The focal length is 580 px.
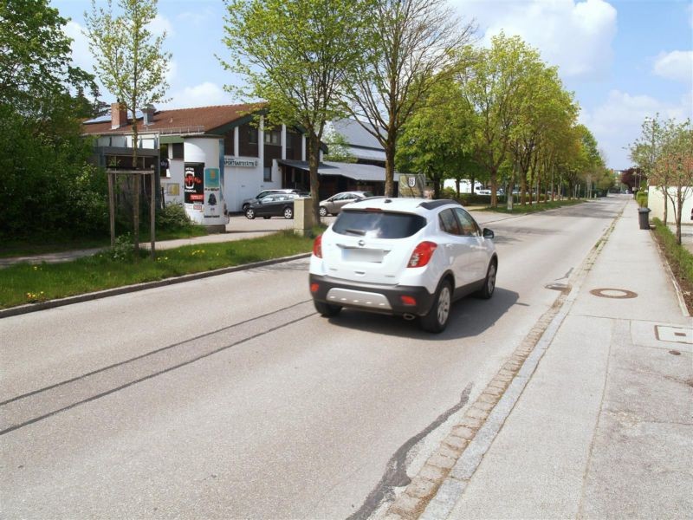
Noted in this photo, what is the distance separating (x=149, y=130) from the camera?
40969mm

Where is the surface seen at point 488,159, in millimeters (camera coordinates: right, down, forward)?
(10840, -7677, 44125)

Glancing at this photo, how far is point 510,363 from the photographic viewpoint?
6.37 m

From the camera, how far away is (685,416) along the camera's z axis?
4.91 metres

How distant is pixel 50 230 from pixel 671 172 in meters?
18.4

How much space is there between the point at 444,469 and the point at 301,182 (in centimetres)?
4121

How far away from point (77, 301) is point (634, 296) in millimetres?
9526

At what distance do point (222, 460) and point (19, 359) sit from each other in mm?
3345

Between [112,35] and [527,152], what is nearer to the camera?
[112,35]

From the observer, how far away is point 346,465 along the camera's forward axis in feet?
12.8

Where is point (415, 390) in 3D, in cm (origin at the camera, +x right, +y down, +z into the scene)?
(64, 122, 541)

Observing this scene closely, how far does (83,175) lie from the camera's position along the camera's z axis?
16.0 m

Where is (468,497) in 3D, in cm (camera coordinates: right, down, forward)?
(74, 144, 352)

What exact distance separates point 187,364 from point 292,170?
3809 centimetres

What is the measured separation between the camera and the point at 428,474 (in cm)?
384

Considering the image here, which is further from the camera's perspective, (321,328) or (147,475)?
(321,328)

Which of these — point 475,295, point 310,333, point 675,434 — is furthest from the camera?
point 475,295

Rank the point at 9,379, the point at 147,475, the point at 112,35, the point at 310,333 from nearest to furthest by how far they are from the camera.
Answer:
the point at 147,475 → the point at 9,379 → the point at 310,333 → the point at 112,35

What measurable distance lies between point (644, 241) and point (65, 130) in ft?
72.0

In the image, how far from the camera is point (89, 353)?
6273mm

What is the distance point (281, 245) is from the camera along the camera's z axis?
16297 mm

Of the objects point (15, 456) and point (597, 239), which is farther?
point (597, 239)

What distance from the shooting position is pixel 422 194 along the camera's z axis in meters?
38.8
